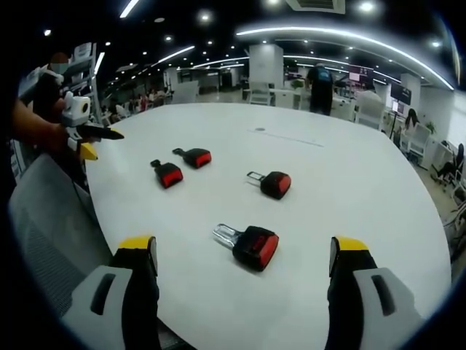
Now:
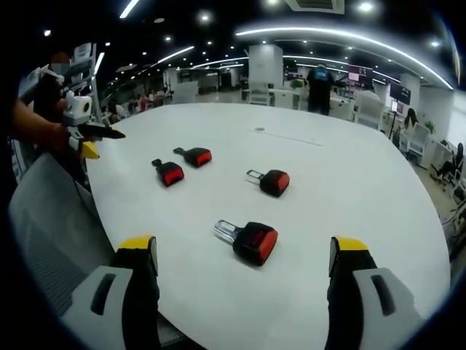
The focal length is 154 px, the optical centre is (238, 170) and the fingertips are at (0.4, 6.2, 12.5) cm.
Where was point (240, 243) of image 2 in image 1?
[240, 248]
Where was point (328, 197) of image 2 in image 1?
[330, 198]
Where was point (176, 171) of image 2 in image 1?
[175, 173]
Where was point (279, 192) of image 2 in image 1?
[281, 195]
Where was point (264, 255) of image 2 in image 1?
[265, 261]
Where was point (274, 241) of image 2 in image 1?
[275, 247]
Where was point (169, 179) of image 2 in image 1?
[167, 181]
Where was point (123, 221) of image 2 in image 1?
[121, 222]
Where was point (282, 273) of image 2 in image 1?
[283, 278]
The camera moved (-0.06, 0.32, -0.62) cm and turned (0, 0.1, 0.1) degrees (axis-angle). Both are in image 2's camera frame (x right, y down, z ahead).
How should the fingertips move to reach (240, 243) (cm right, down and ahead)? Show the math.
Same point in image 1: (240, 248)
Lens distortion: small
Corrected for the turn = (240, 248) rotated by (0, -0.1, -0.1) degrees = (240, 248)
Parallax in y = 248 - 243 = 5 px, too small to triangulate
Depth: about 18.2 cm
Right of the camera: about 0.3 cm
Down from the camera: about 9.3 cm
Offset = (right, down, depth) - fingertips = (0.3, 9.3, 18.2) - (0.4, 6.2, 12.5) = (-0.1, 3.1, 5.7) cm
Between the fingers? no
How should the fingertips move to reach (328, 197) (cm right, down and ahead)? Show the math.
Same point in image 1: (330, 198)
Lens distortion: too large to triangulate
Depth: about 27.0 cm
Right of the camera: about 18.2 cm
Down from the camera: about 5.3 cm
Offset = (right, down, depth) - fingertips = (18.2, 5.3, 27.0) - (0.4, 6.2, 12.5) = (17.8, -0.9, 14.5) cm
Between the fingers? no
